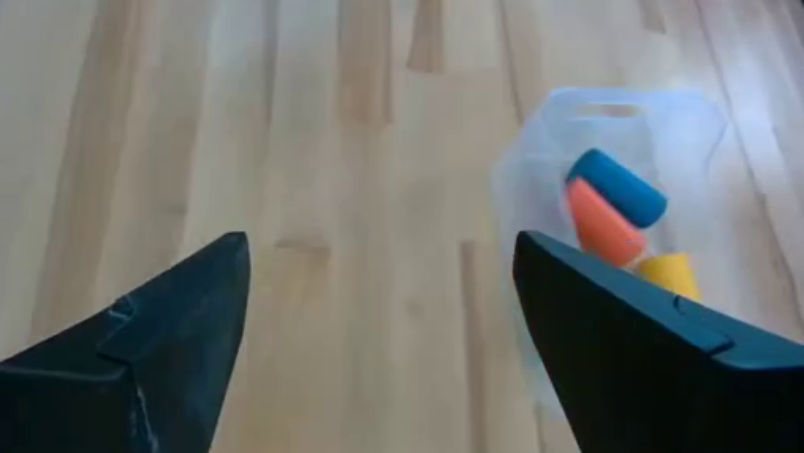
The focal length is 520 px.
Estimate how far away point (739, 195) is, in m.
0.42
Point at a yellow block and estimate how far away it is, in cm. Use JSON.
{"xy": [667, 270], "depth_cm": 33.9}
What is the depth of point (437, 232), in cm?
34.5
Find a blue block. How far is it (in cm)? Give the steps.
Location: (630, 195)
Edges: (577, 162), (661, 216)
Size in the image = sqrt((661 - 577)**2 + (216 - 162)**2) = 100 px
Real size ~ 6.6 cm
Depth = focal length * real size / size in the image = 520 * 6.6 / 100 = 34.3 cm
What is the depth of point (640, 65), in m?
0.44
